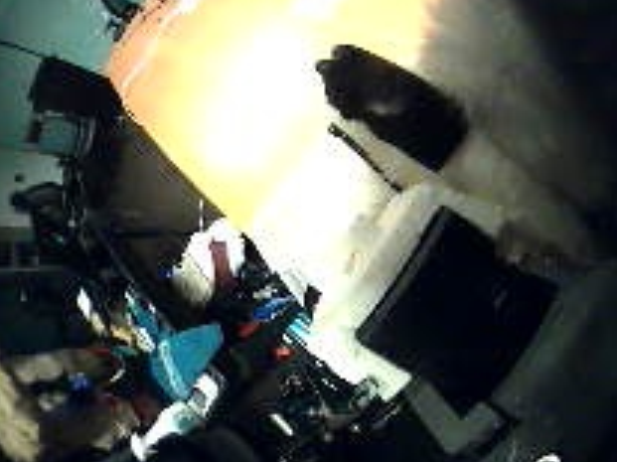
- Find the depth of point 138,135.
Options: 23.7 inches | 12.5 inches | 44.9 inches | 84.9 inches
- 84.9 inches
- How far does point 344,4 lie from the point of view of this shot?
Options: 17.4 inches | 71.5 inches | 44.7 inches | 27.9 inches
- 17.4 inches
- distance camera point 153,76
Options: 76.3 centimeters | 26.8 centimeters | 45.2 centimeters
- 76.3 centimeters
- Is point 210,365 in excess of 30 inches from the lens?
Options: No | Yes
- No
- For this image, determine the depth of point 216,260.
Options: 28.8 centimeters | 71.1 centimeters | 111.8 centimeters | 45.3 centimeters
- 111.8 centimeters
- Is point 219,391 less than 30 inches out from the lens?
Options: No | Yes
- Yes
